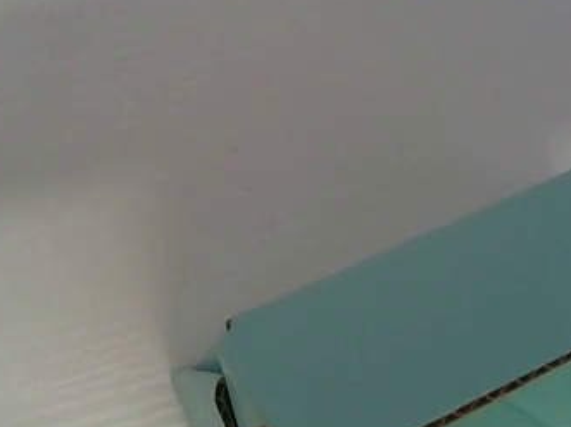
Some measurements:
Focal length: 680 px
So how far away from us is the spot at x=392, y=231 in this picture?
22.3 cm
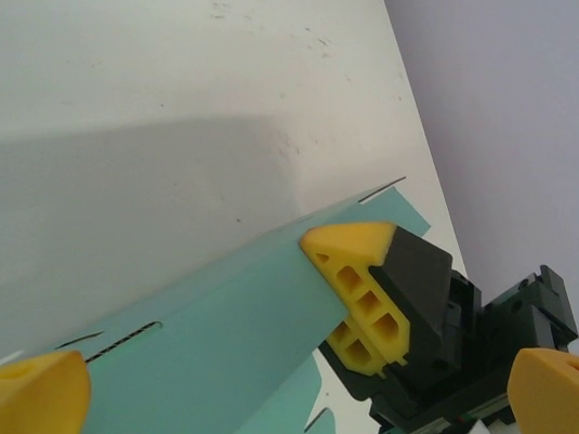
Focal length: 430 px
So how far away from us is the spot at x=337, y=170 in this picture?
42.4 cm
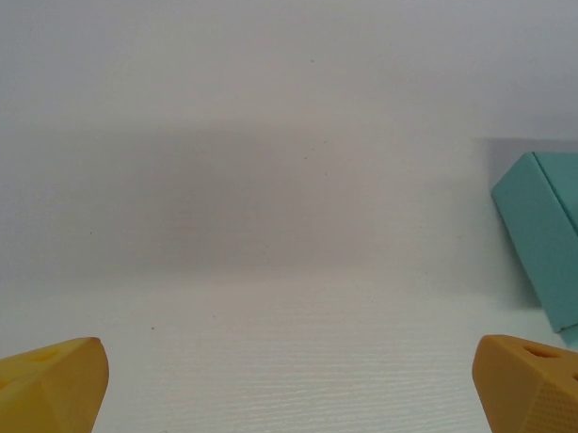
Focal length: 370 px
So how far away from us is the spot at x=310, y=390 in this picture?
20.7 cm
